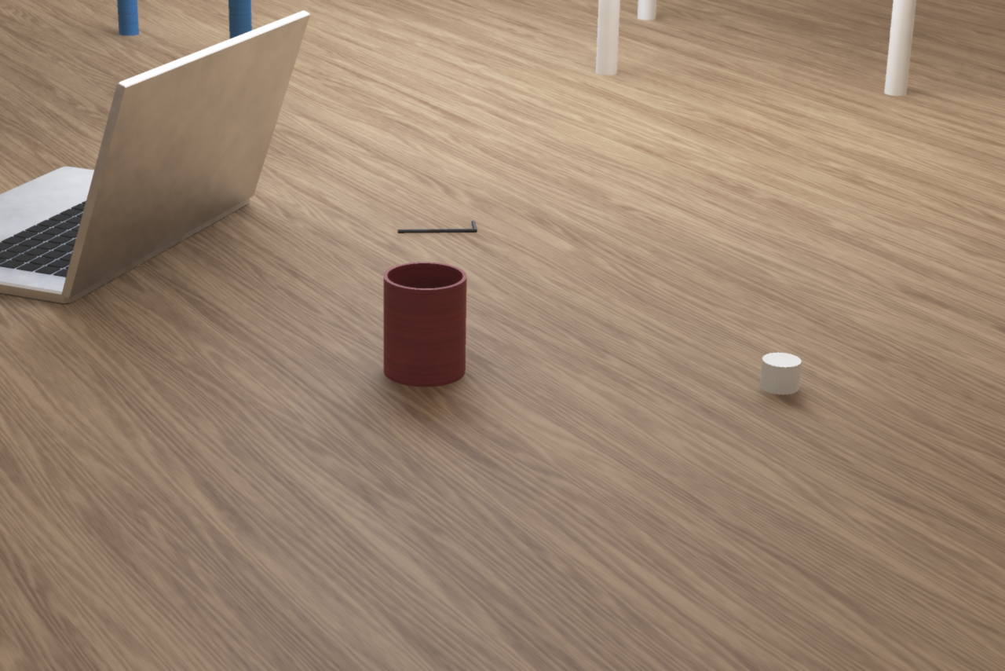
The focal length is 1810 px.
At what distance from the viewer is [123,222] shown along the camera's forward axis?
1580mm

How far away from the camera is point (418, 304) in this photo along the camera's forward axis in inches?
54.40

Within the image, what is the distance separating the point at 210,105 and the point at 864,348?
0.620 meters

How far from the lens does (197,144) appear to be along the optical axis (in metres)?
1.647

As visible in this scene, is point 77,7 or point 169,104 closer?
point 169,104

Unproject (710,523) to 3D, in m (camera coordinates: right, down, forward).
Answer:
(0.139, 0.125, 1.202)

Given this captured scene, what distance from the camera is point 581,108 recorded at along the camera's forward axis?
2233 mm

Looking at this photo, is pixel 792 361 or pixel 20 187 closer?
pixel 792 361

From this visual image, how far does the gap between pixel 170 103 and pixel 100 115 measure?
2.088 ft

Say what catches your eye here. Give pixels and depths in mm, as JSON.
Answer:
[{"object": "cap", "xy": [780, 373], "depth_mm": 1401}, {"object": "mug", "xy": [424, 324], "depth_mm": 1387}]

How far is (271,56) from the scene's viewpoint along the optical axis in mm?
1708

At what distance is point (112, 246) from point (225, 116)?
0.178 meters

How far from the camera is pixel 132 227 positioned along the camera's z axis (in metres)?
1.601

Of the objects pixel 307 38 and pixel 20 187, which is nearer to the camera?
pixel 20 187

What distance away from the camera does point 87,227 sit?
4.983ft

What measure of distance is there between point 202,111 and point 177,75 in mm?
86

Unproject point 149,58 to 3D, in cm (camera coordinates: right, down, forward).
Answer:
(-47.6, -37.4, 243.8)

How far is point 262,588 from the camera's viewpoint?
1.108 m
